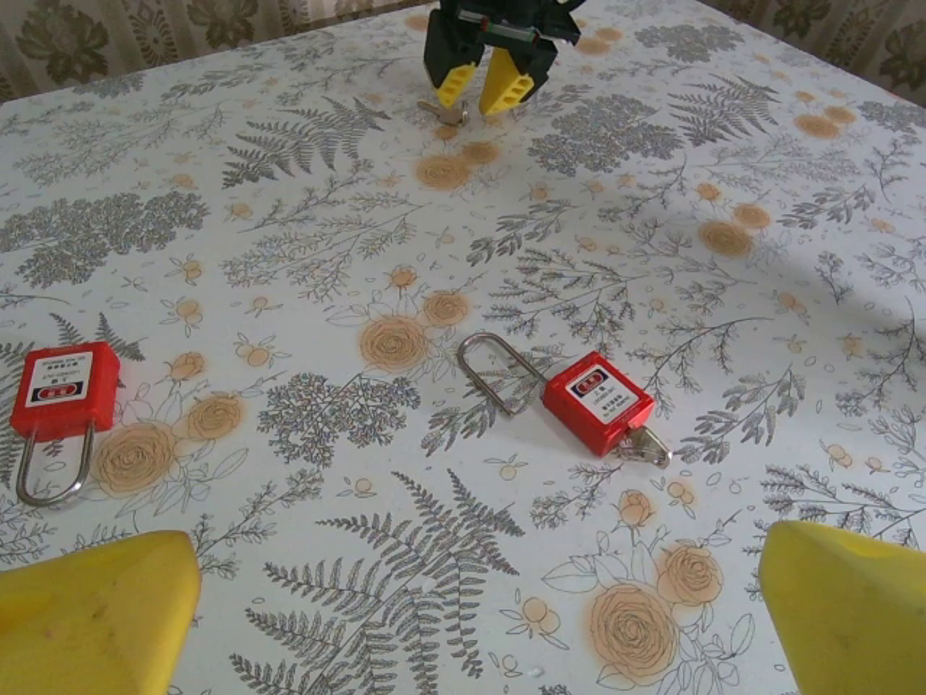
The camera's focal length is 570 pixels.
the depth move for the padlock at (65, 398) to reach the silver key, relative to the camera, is farther
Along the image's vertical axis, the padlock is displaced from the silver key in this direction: down.
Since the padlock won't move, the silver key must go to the left in the image to meet it.
